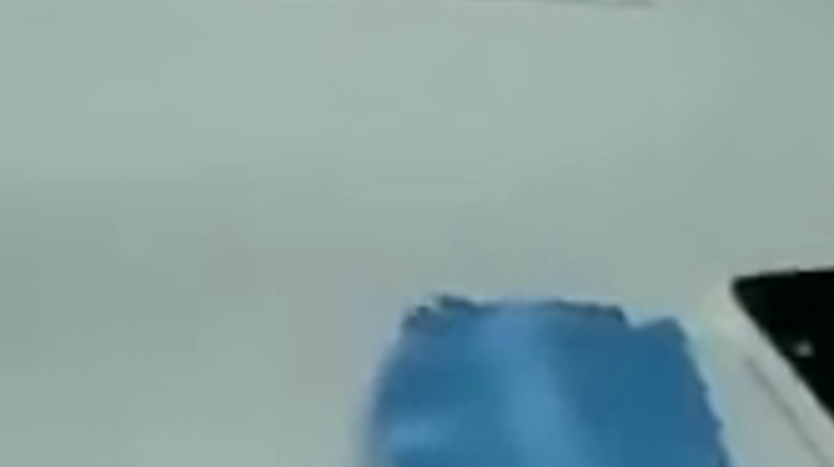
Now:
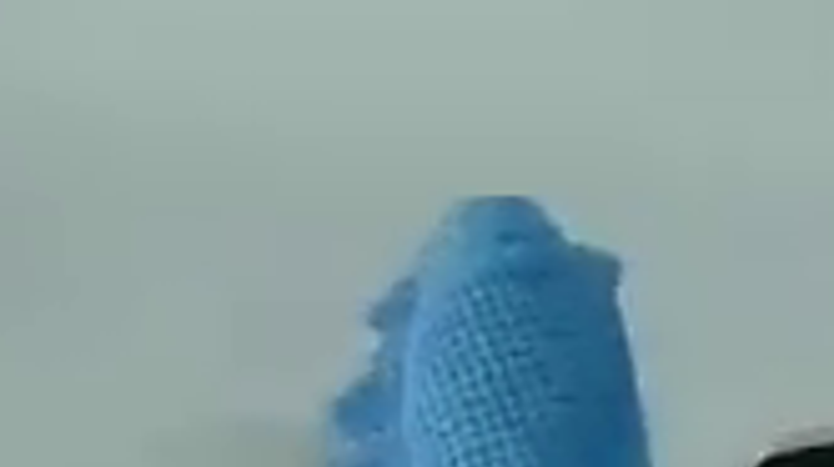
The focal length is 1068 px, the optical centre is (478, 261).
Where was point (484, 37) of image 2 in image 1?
[544, 137]
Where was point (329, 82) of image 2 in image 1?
[470, 160]
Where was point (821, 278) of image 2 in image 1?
[766, 225]
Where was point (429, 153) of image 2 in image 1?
[537, 185]
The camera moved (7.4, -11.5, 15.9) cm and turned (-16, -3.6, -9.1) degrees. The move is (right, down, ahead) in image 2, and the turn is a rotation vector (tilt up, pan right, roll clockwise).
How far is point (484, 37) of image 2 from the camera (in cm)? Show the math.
Match in image 1: (544, 137)
Lens distortion: small
Without the rotation = (544, 137) rotated by (16, 3.6, 9.1) degrees = (665, -166)
Disparity in y = -166 - 37 = -203 px
Pixels from centre = -166 - 261 = -427 px
Depth = (focal length * move down - pixels from centre * move ahead) / disparity = (1068 * (-11.5) - (-427) * 15.9) / (-203) = (-12282 - (-6789.3)) / (-203) = -5492.7 / (-203) = 27.1 cm
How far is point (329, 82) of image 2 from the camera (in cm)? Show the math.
Match in image 1: (470, 160)
Lens distortion: small
Without the rotation = (470, 160) rotated by (16, 3.6, 9.1) degrees = (581, -151)
Disparity in x = 581 - 329 = 252 px
Pixels from centre = 581 - 478 = 103 px
Depth = (focal length * move right - pixels from centre * move ahead) / disparity = (1068 * 7.4 - 103 * 15.9) / 252 = (7903.2 - 1637.7) / 252 = 6265.5 / 252 = 24.9 cm
